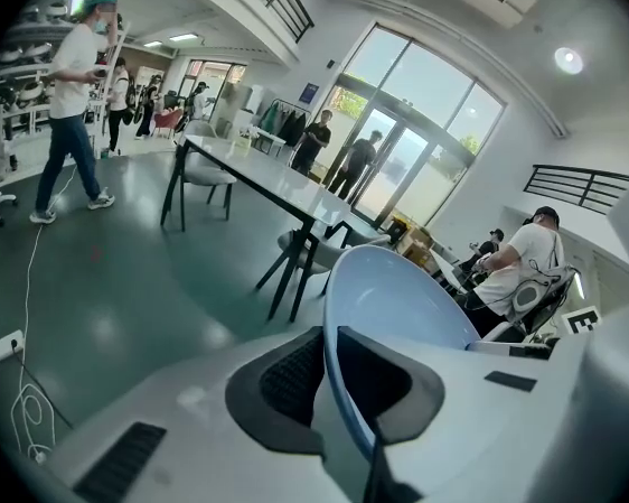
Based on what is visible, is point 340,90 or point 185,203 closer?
point 185,203

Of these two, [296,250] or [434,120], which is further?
[434,120]

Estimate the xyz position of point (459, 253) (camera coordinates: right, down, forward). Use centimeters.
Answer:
(329.9, 7.8, 310.8)

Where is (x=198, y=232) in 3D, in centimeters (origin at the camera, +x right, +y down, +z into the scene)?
(-96.9, -15.2, 127.1)

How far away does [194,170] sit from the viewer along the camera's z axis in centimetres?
103.4

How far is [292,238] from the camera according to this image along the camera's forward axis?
3.373ft

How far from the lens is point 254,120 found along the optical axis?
10.141ft

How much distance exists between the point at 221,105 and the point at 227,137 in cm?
89.0

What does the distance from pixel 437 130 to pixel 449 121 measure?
37.2 cm

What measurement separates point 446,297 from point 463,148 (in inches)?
175.09

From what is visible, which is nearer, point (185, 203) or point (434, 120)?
point (185, 203)

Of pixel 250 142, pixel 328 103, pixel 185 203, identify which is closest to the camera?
pixel 250 142

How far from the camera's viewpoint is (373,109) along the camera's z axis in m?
2.85

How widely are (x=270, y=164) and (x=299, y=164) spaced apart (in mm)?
1775

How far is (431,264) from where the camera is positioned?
9.248 ft

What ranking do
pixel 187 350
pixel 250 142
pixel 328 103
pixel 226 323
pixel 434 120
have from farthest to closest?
pixel 328 103 → pixel 434 120 → pixel 250 142 → pixel 226 323 → pixel 187 350

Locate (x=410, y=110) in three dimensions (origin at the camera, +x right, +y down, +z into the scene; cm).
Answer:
(198.4, -299.2, 259.5)

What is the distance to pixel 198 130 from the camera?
1.08 m

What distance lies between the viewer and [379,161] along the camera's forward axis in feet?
10.82

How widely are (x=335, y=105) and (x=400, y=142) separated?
5.521ft

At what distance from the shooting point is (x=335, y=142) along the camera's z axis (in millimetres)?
3404

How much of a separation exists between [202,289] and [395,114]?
14.328 ft

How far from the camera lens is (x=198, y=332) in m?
0.77
